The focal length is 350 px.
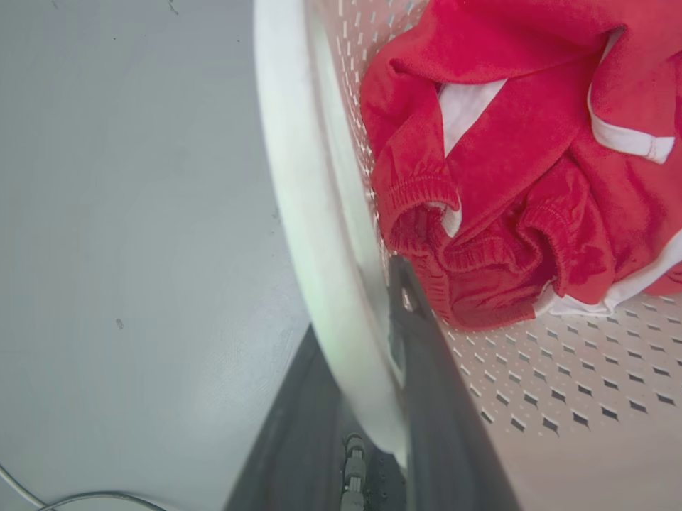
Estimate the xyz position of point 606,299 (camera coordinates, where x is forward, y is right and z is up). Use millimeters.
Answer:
(185, 154, -26)

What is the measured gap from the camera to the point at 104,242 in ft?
1.54

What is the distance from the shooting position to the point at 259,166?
0.43 metres

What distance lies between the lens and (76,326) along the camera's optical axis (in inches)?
19.20

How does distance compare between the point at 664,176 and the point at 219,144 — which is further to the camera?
the point at 219,144

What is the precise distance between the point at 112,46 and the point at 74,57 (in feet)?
0.17

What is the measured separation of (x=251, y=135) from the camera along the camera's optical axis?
1.416ft

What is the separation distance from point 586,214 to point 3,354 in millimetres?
698

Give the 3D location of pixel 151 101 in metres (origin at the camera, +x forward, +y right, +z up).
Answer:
(0.443, -0.233, 0.191)

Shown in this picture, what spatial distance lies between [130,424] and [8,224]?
307 mm

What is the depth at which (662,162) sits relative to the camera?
5.83 inches

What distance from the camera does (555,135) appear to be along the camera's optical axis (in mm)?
161

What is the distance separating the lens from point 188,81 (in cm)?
43.5

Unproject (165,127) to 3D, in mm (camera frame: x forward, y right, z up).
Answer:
(445, -216, 159)

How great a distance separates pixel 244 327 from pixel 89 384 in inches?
9.07

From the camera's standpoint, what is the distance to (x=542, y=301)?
0.641 ft

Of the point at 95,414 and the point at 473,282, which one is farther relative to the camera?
the point at 95,414

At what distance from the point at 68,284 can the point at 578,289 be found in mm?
573

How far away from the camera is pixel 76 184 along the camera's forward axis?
46.6 cm

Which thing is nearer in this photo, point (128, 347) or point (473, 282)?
point (473, 282)

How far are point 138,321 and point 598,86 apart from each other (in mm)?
531
